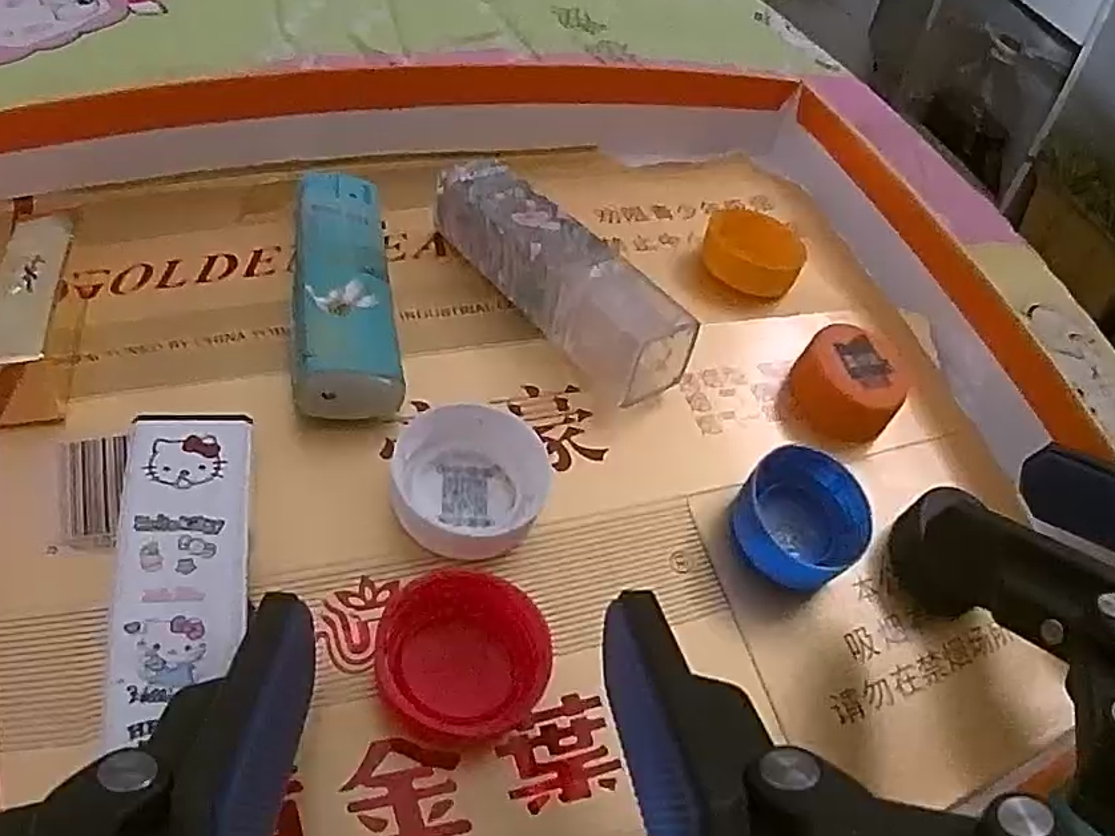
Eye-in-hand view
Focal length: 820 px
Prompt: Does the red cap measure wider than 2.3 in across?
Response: no

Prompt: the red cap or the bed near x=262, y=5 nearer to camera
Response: red cap

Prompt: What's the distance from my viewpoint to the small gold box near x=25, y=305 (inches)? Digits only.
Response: 6.3

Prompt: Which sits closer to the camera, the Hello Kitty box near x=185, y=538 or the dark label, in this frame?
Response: Hello Kitty box

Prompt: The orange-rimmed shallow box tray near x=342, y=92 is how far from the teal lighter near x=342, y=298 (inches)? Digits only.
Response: 3.2

